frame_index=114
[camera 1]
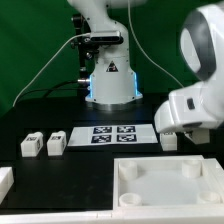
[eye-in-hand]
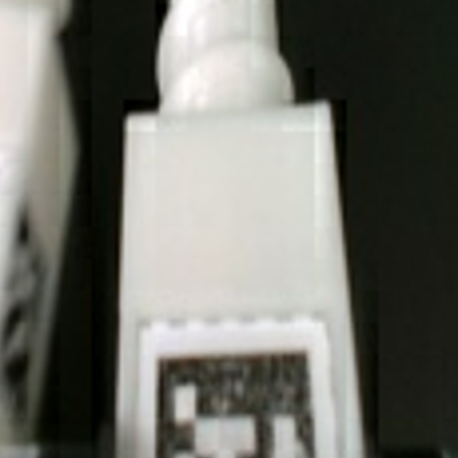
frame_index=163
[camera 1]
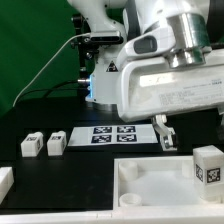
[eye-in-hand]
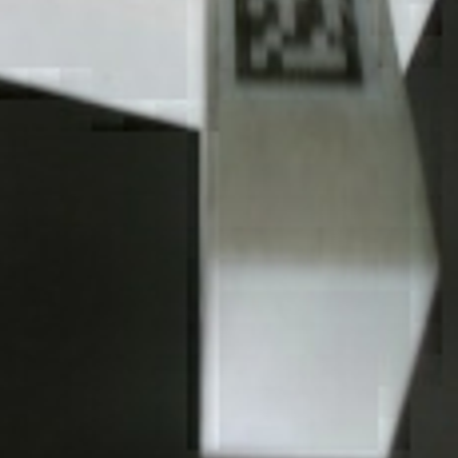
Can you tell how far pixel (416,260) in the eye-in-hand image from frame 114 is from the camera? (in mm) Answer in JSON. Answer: {"estimate_mm": 144}
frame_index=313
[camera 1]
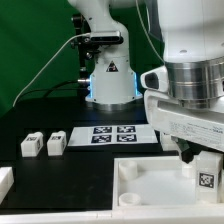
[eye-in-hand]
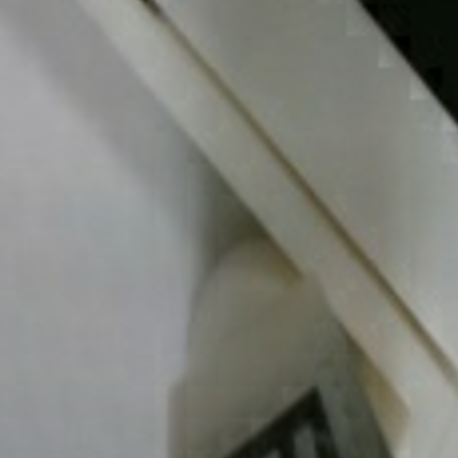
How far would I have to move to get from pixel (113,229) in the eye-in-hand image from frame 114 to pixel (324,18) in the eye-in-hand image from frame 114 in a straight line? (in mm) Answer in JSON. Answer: {"estimate_mm": 62}
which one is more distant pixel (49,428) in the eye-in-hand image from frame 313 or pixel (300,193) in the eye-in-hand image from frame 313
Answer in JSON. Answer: {"estimate": "pixel (49,428) in the eye-in-hand image from frame 313"}
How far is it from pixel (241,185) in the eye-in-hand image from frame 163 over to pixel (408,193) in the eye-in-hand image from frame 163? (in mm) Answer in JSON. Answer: {"estimate_mm": 23}
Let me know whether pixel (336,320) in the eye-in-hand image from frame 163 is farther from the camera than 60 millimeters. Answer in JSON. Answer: {"estimate": true}
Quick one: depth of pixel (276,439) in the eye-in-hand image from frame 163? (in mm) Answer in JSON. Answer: {"estimate_mm": 100}
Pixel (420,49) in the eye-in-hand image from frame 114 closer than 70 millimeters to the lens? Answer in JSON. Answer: {"estimate": false}
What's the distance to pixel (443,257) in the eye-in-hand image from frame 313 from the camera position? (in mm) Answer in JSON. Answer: {"estimate_mm": 118}
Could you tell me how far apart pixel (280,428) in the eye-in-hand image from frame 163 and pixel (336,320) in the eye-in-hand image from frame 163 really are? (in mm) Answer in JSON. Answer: {"estimate_mm": 16}
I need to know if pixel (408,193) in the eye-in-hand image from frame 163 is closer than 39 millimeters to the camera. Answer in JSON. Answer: {"estimate": false}
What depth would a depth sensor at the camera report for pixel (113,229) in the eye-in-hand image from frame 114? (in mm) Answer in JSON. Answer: {"estimate_mm": 141}
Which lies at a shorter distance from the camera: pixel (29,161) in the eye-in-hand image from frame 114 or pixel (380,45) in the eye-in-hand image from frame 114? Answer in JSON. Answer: {"estimate": "pixel (29,161) in the eye-in-hand image from frame 114"}
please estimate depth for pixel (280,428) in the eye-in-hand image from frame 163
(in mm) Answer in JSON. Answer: {"estimate_mm": 99}
